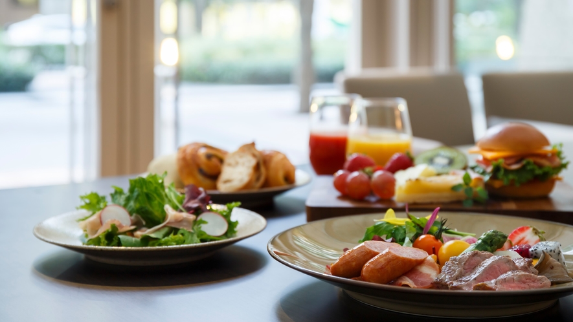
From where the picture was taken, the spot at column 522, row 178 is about 989 millimeters away.
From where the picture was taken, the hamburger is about 1008 millimeters away.
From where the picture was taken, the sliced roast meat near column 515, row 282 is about 661 millimeters away.
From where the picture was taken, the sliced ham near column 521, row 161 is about 1002 millimeters away.
